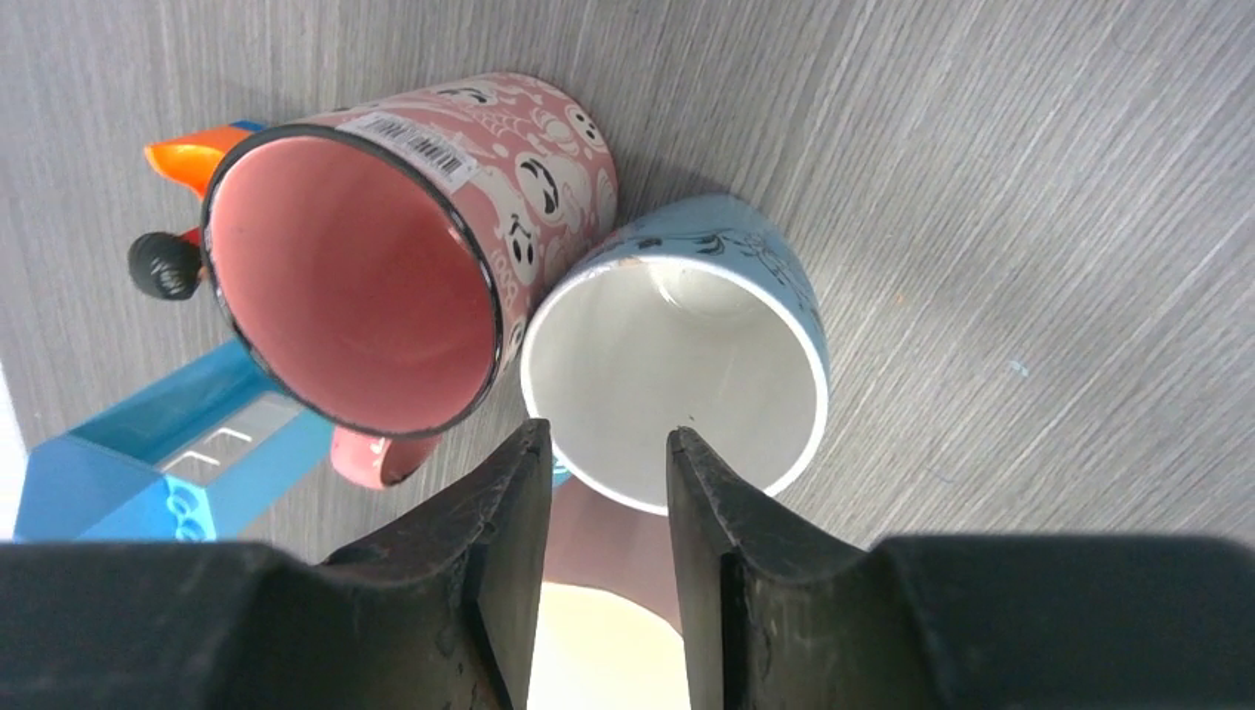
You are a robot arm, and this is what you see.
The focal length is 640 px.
### If the light blue mug is dragged toward the pink cup, which side of the light blue mug trails, right or left?
right

### Rotate this image 180 degrees: would the pink cup then appear higher than the light blue mug?
no

### Is the pink cup neither right of the centre nor in the exact middle of the photo?
yes

